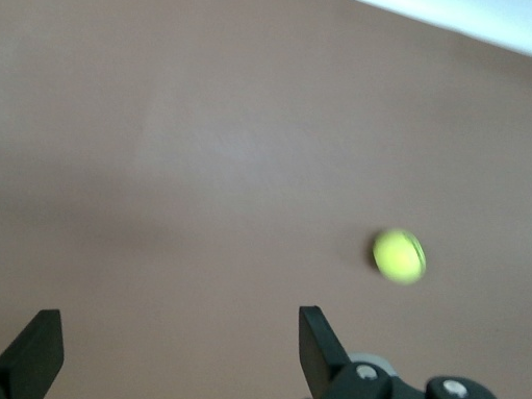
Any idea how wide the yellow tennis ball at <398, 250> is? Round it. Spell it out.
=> Six centimetres
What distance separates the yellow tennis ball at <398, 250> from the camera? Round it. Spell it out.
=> Fifty-seven centimetres
